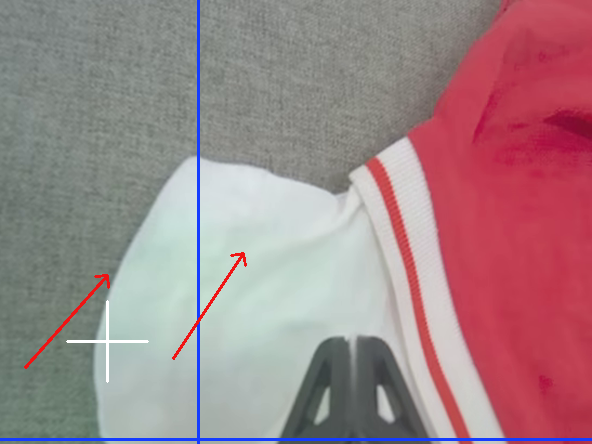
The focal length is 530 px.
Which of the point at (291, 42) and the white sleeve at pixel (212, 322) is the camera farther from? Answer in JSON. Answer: {"estimate": "point at (291, 42)"}
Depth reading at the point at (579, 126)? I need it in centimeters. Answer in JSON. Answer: {"estimate_cm": 16.4}
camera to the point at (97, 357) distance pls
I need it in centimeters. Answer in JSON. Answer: {"estimate_cm": 11.5}
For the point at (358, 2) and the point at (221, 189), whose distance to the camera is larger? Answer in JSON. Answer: {"estimate": "point at (358, 2)"}
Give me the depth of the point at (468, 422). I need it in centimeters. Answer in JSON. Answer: {"estimate_cm": 12.0}
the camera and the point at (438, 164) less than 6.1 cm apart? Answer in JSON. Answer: {"estimate": false}
